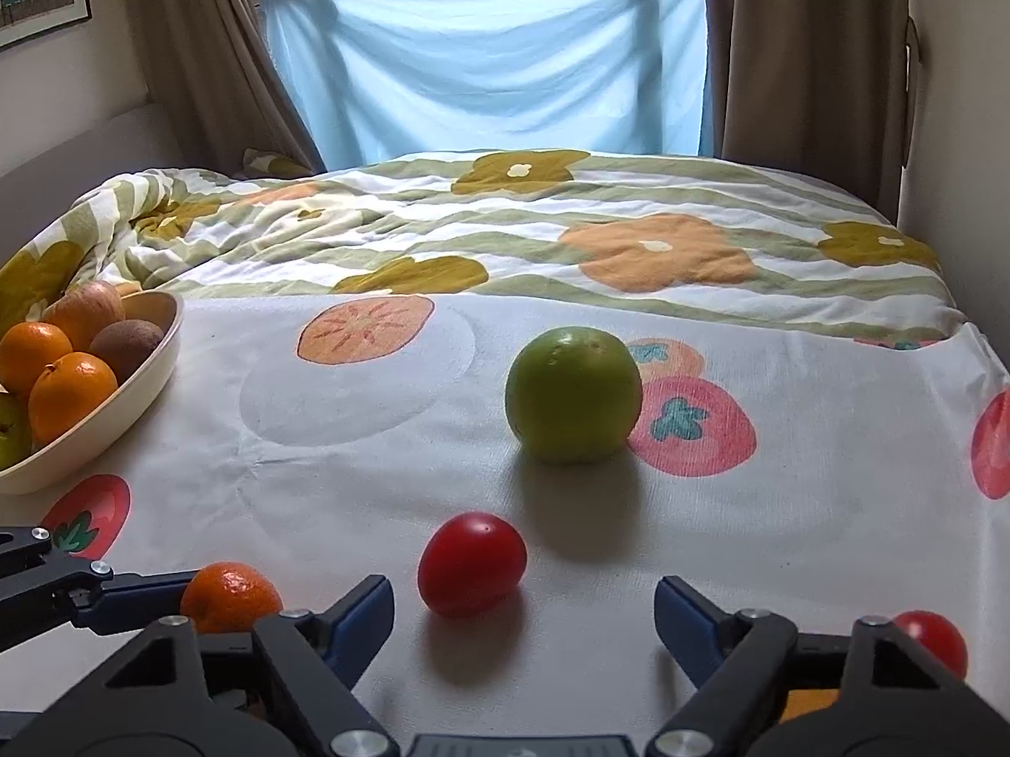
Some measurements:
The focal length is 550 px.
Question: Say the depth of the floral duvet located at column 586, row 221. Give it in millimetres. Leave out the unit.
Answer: 837

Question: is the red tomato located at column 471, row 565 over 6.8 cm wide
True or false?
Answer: False

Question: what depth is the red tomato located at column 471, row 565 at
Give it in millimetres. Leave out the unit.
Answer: 162

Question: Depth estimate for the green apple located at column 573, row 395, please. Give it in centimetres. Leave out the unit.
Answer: 19

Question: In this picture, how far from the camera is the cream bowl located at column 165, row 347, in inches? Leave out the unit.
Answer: 10

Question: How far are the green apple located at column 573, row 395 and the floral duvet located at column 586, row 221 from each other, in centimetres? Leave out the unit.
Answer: 74

